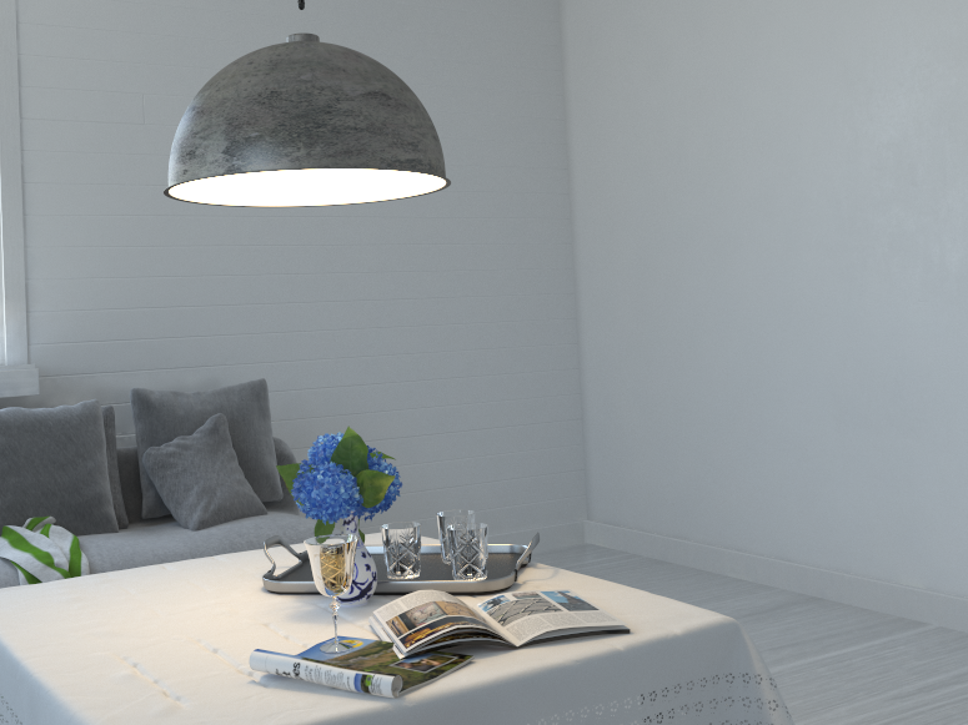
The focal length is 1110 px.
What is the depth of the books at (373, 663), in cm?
185.9
